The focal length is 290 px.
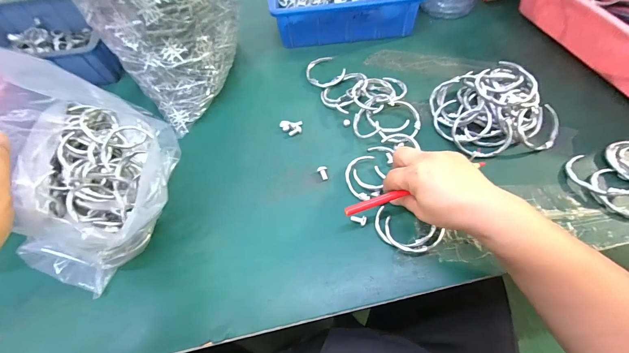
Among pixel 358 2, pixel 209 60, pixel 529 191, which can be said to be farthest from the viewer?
pixel 358 2

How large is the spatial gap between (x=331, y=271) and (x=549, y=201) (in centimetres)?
26.6

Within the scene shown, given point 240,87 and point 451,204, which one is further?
point 240,87

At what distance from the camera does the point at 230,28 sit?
16.37 inches

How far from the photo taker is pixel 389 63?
47.0 centimetres

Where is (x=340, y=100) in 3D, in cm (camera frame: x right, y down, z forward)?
(3.8, -11.0, 42.4)

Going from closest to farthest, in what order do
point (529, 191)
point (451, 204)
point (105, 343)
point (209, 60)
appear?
point (451, 204) < point (105, 343) < point (529, 191) < point (209, 60)

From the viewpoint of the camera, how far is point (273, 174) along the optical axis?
391mm

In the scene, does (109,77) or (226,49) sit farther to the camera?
(109,77)

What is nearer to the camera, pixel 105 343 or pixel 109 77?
pixel 105 343

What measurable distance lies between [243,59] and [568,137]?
48.9cm

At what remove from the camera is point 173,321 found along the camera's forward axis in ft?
1.01

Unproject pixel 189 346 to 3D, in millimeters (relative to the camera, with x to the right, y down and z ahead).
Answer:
(-126, 172, 296)

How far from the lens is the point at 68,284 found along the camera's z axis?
0.33 metres

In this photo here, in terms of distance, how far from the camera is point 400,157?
31.6 cm

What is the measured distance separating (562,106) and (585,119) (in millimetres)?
34

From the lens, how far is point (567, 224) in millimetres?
327

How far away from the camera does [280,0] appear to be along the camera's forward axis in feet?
1.58

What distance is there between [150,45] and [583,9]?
568 millimetres

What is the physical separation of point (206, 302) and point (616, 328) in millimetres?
363

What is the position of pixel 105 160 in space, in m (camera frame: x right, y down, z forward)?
(-0.236, -0.018, 0.331)

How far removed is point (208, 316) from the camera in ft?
1.01

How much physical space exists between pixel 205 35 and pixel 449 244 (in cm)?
40.0
